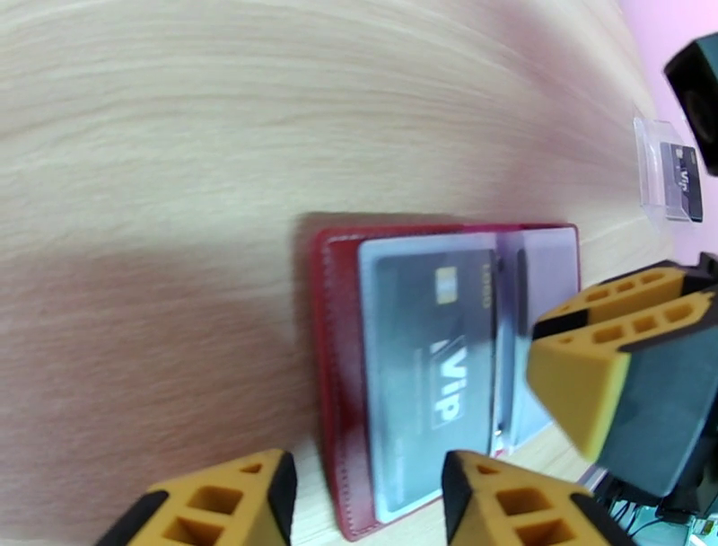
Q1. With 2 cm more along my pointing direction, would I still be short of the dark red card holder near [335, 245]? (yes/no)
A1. Yes.

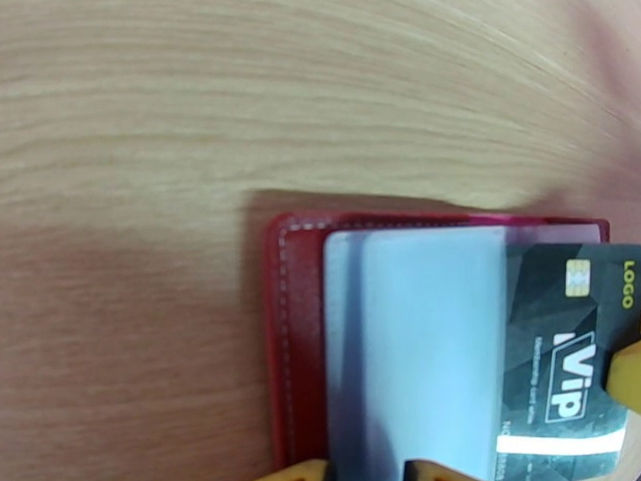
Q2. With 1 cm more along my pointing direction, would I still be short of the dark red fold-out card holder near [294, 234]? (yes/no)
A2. Yes.

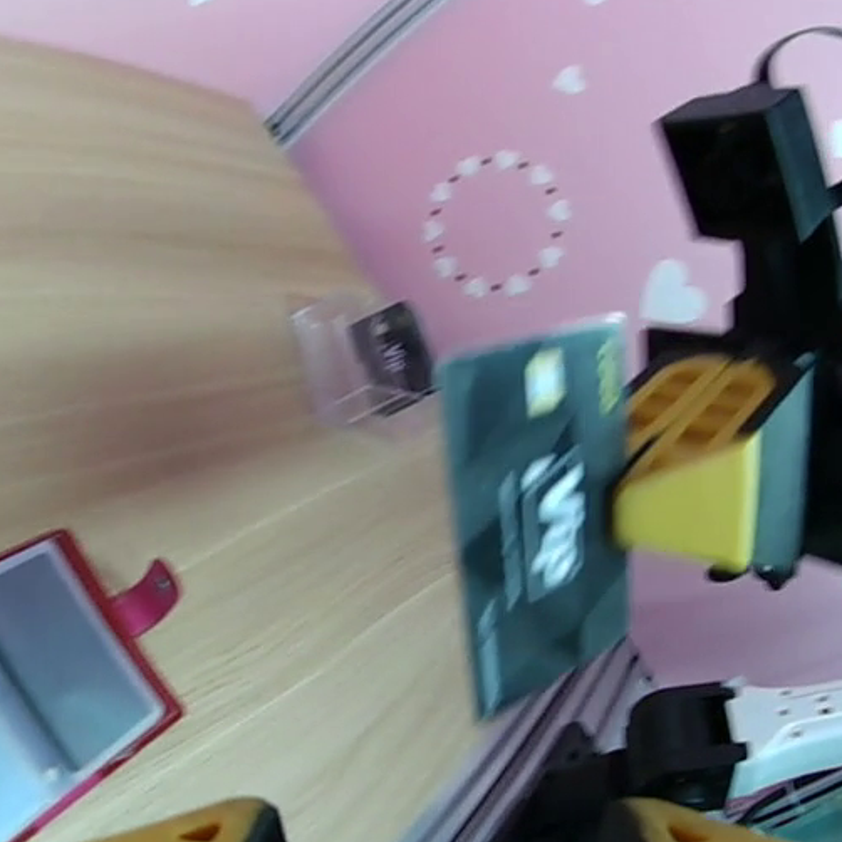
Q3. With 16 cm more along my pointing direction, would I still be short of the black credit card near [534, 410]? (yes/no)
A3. No.

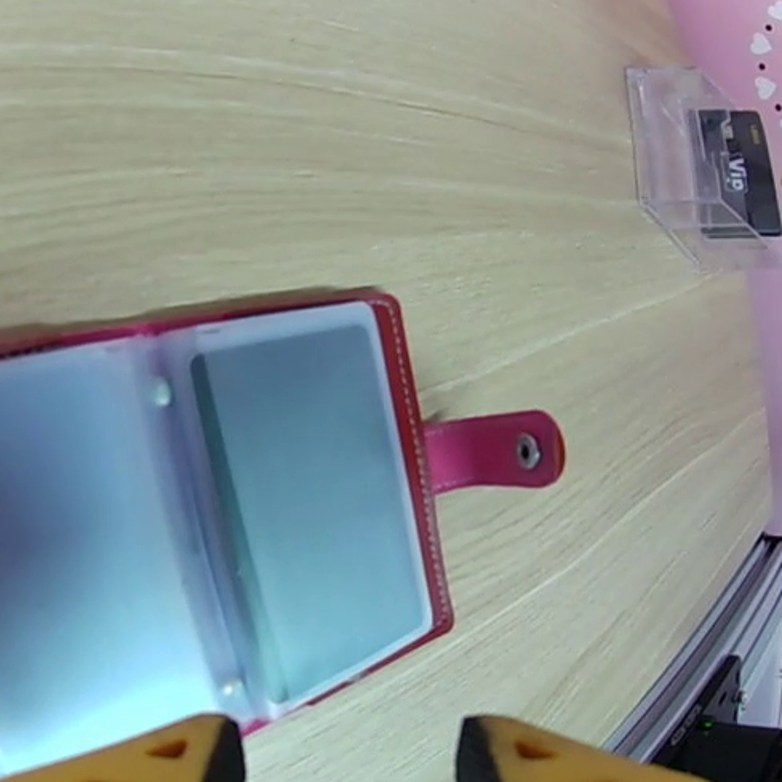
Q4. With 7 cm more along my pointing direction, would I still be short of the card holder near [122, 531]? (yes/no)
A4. No.

